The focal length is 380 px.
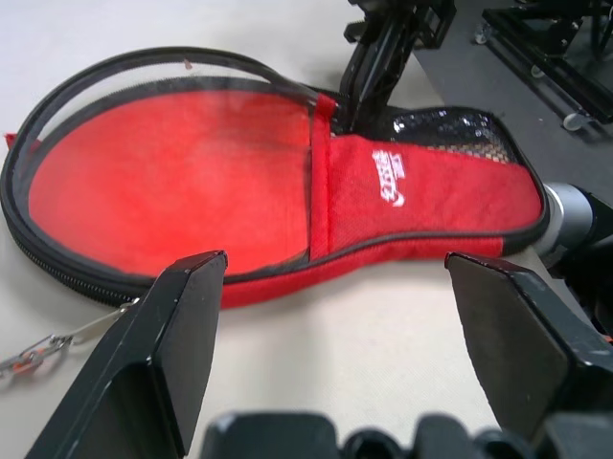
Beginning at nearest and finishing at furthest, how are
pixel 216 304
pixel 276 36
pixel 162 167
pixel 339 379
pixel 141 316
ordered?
1. pixel 141 316
2. pixel 216 304
3. pixel 339 379
4. pixel 162 167
5. pixel 276 36

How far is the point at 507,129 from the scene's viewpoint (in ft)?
0.76

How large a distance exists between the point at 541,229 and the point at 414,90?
0.503 feet

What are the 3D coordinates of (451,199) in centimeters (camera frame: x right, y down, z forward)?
(7.4, -1.6, 19.4)

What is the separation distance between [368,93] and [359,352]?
155 mm

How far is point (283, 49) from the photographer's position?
32.1 centimetres

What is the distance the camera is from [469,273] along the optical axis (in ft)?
0.30

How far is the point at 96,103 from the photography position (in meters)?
0.23

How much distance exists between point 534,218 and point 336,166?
105mm

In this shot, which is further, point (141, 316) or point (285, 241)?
point (285, 241)

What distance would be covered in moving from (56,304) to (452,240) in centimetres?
17.7

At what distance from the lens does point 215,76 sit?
258 millimetres

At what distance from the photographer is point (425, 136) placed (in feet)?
0.76

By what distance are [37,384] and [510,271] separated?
16.2 cm

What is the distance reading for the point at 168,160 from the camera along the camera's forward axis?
209 millimetres

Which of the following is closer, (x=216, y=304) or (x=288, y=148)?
(x=216, y=304)

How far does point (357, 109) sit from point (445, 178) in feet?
0.23

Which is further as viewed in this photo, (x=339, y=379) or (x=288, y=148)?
(x=288, y=148)

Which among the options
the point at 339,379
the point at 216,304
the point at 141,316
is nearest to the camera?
the point at 141,316

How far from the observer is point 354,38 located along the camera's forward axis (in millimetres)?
259

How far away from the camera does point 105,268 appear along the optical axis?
0.511 ft

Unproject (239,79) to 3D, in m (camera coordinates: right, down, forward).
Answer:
(-0.046, -0.103, 0.257)

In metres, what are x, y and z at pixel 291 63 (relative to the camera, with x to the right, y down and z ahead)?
(-0.012, -0.136, 0.305)
